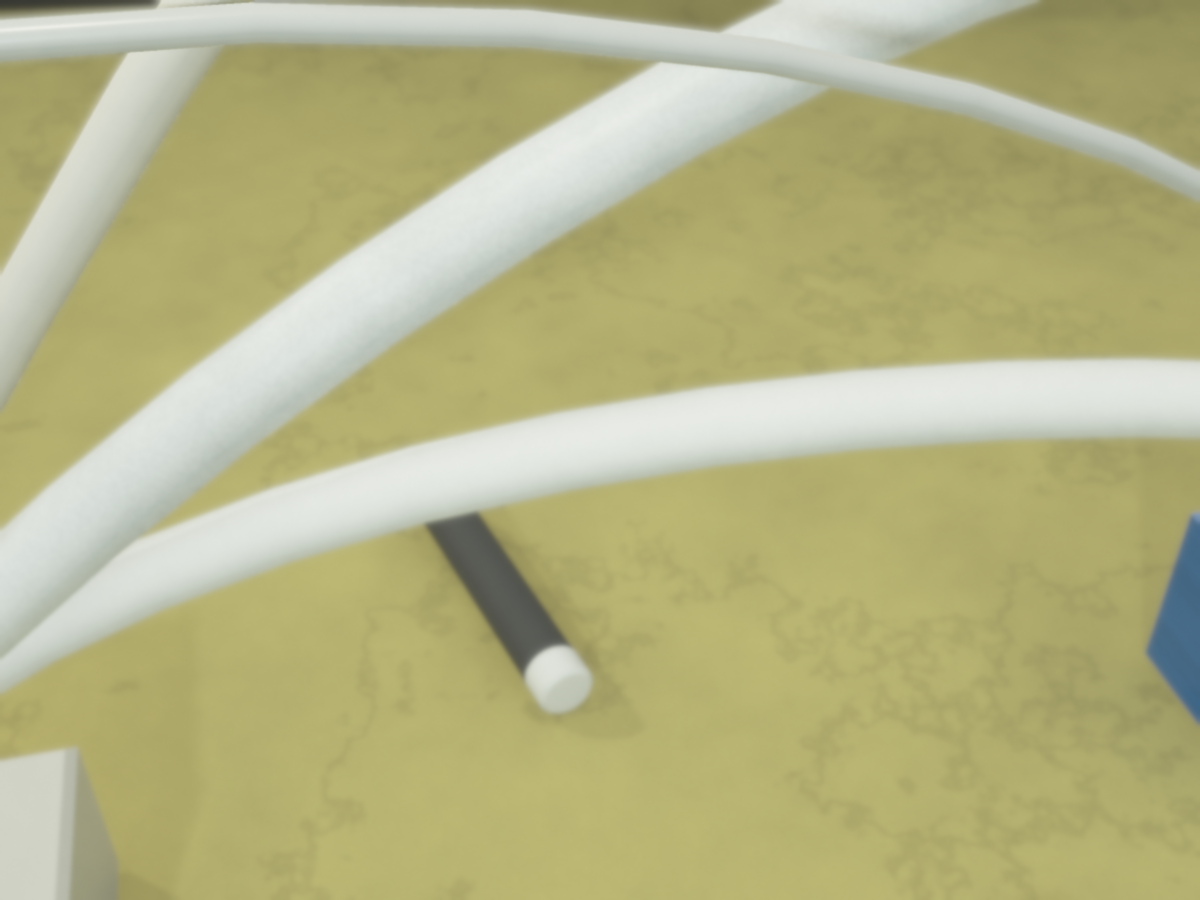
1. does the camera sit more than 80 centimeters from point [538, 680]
no
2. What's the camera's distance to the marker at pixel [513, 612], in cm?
35.0 centimeters
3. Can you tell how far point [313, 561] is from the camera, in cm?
38.5 centimeters
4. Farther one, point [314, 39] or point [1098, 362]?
point [1098, 362]
